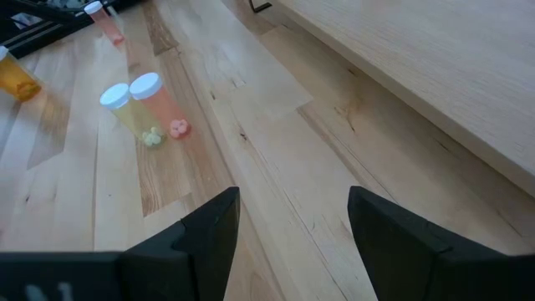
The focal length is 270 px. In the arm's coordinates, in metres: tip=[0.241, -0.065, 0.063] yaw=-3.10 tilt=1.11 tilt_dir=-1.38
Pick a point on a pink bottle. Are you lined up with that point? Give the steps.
Pink bottle: pixel (149, 92)
Going straight down, the gripper lands at: (323, 260)
Offset right in the image ~ -0.116 m
Offset up in the image ~ 0.123 m
Image right, in the arm's axes = (cos(yaw), sin(yaw)) = (cos(-3.10), sin(-3.10)) = (-0.999, -0.042)
Image up, in the arm's axes = (-sin(yaw), cos(yaw)) = (0.042, -0.999)
Move = offset right * image right + offset up * image up = -0.116 * (-0.999, -0.042) + 0.123 * (0.042, -0.999) = (0.121, -0.118) m
Target = tip + move = (0.241, -0.065) + (0.121, -0.118) = (0.362, -0.183) m
Length of the move = sqrt(0.121**2 + (-0.118)**2) = 0.169 m
Lined up (within 0.02 m)? 0.169 >= 0.02, so no
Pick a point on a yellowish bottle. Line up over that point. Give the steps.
Yellowish bottle: pixel (130, 112)
Going straight down, the gripper lands at: (323, 260)
Offset right in the image ~ -0.146 m
Offset up in the image ~ 0.125 m
Image right, in the arm's axes = (cos(yaw), sin(yaw)) = (cos(-3.10), sin(-3.10)) = (-0.999, -0.042)
Image up, in the arm's axes = (-sin(yaw), cos(yaw)) = (0.042, -0.999)
Move = offset right * image right + offset up * image up = -0.146 * (-0.999, -0.042) + 0.125 * (0.042, -0.999) = (0.151, -0.119) m
Target = tip + move = (0.241, -0.065) + (0.151, -0.119) = (0.392, -0.184) m
Length of the move = sqrt(0.151**2 + (-0.119)**2) = 0.192 m
Already lined up (within 0.02 m)? 0.192 >= 0.02, so no
